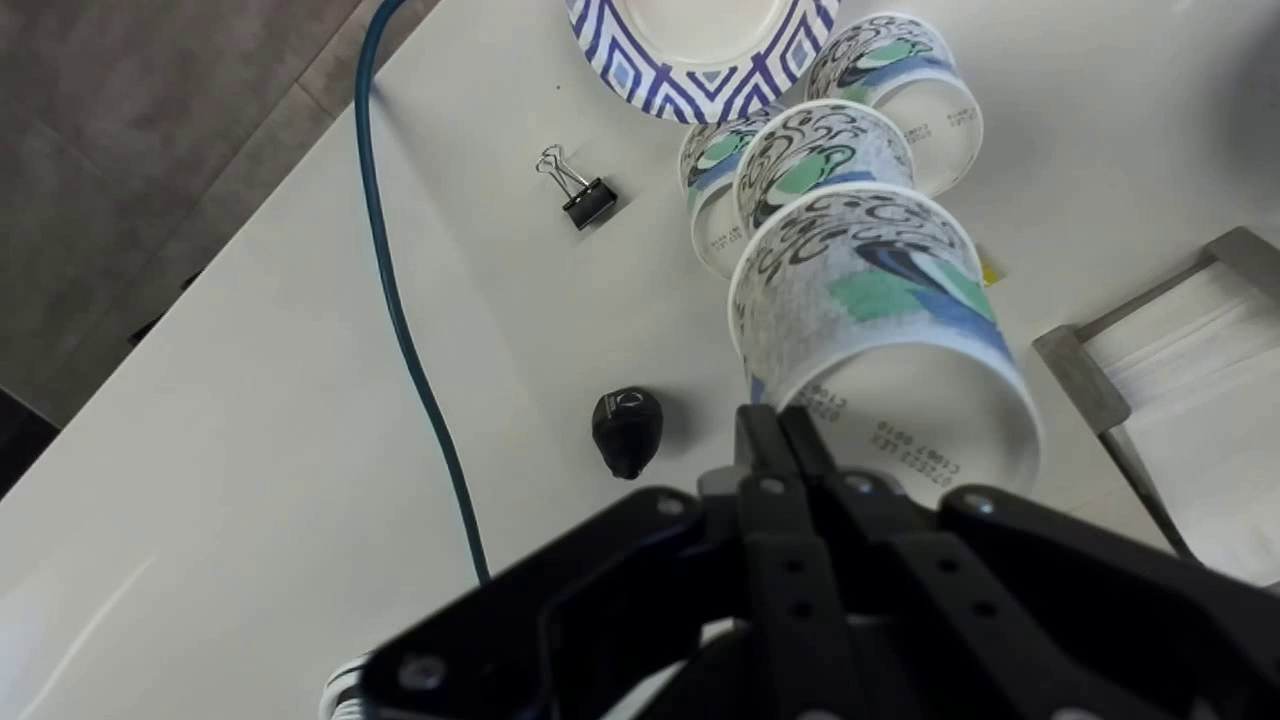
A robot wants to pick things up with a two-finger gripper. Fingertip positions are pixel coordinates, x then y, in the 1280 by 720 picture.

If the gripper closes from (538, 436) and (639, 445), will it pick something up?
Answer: No

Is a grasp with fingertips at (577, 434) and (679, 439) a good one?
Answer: Yes

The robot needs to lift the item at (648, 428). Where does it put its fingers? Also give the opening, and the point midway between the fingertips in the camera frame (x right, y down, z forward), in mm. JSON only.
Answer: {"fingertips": [[581, 416], [673, 433]], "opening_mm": 73, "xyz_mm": [-14, 46, 568]}

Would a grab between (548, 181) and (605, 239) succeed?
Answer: Yes

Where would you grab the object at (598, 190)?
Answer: [[570, 175], [610, 222]]

